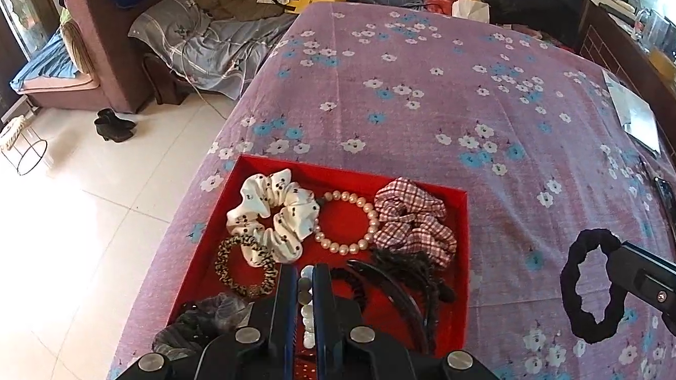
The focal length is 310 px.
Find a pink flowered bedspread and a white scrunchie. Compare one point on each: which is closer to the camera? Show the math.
Pink flowered bedspread: pixel (500, 115), depth ≈ 38.5 cm
White scrunchie: pixel (263, 193), depth ≈ 29.1 cm
Compare the depths: 29.1 < 38.5
Closer to the camera: white scrunchie
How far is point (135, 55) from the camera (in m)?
1.45
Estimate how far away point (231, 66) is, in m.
1.29
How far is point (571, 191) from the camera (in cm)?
30.2
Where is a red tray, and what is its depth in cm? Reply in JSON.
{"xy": [342, 220], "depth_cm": 30.3}
